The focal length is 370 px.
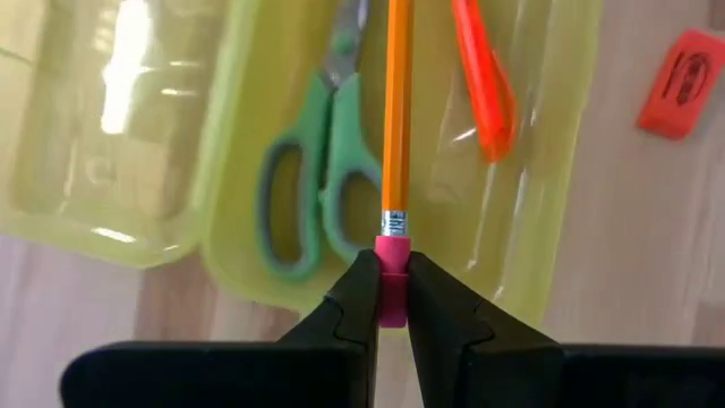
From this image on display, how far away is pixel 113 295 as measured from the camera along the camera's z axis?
0.653 ft

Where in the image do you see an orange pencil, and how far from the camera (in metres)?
(395,108), 0.102 metres

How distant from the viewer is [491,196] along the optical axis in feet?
0.578

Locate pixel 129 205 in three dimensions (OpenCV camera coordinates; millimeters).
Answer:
(-128, -1, 197)

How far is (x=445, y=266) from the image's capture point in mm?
177

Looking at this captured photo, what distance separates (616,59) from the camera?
0.172 m

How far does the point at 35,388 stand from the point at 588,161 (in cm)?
31.7

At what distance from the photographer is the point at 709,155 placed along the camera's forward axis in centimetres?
16.8

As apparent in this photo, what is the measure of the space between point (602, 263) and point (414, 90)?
122 millimetres

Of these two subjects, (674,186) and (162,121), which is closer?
(674,186)

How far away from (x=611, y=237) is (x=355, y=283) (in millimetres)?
148

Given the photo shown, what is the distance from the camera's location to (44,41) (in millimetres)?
204

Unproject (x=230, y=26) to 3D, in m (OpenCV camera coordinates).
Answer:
(-0.071, -0.095, 0.193)

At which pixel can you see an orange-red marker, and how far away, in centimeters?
(482,78), 16.4 centimeters

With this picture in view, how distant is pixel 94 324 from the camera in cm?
20.1

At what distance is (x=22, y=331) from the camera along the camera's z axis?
205 millimetres

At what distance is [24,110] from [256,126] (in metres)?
0.146

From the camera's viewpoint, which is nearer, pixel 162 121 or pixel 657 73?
pixel 657 73

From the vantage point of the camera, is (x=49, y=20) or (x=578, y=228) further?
(x=49, y=20)
